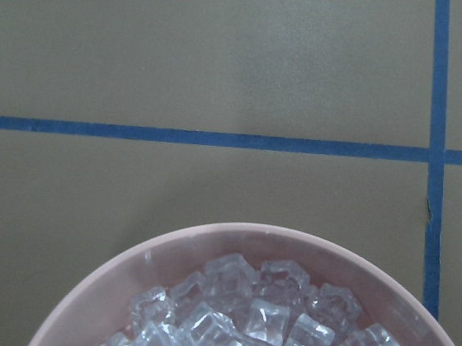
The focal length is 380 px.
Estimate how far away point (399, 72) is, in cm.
26.8
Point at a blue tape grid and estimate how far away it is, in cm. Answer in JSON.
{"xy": [438, 156], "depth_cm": 25.7}
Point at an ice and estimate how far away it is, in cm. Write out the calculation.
Position in the image: (267, 321)
Endpoints: (248, 317), (284, 328)
Apparent size = √((284 - 248)² + (328 - 317)²) = 38 px
Real size ≈ 1.9 cm
Distance from the camera = focal length × real size / apparent size = 380 × 1.9 / 38 = 19.0 cm
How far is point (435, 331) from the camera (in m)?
0.151
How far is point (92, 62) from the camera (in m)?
0.287
